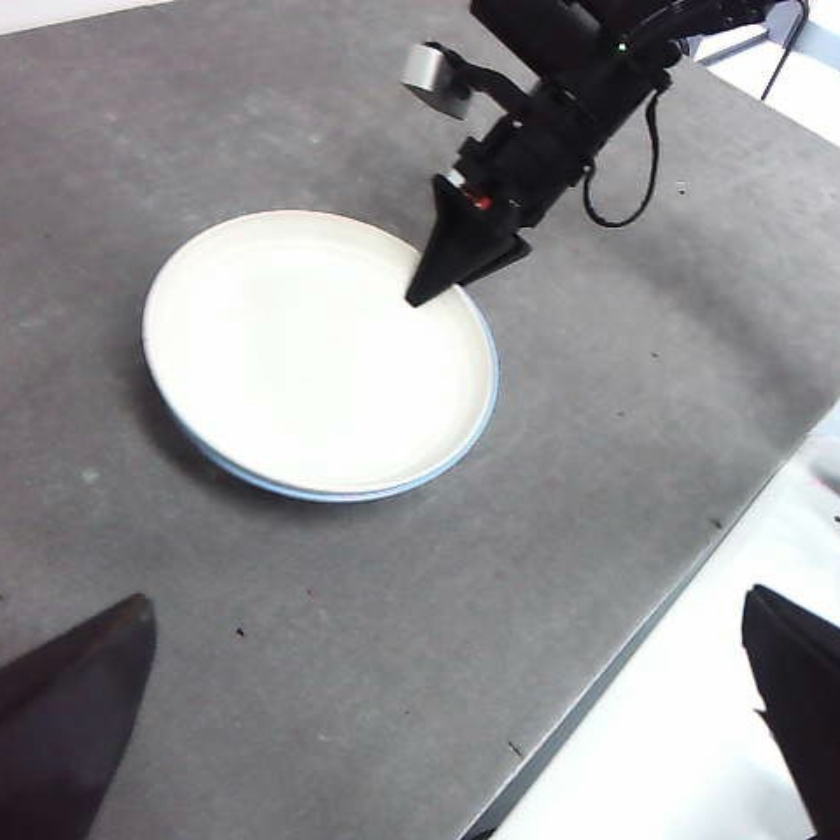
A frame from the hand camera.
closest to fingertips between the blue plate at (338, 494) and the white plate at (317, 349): blue plate
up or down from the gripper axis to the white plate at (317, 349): down
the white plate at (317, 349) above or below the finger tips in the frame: above
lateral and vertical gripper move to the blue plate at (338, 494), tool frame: 6.5 cm to the left; 12.4 cm down
